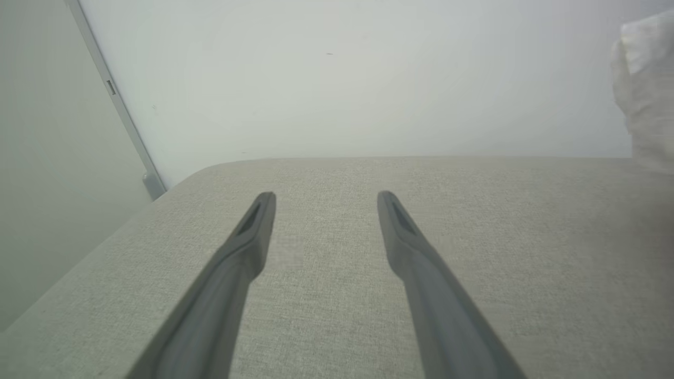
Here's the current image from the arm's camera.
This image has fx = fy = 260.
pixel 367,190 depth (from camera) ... 35.0 cm
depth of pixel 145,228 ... 34.6 cm
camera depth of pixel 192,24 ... 57.3 cm
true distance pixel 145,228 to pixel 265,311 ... 24.6 cm
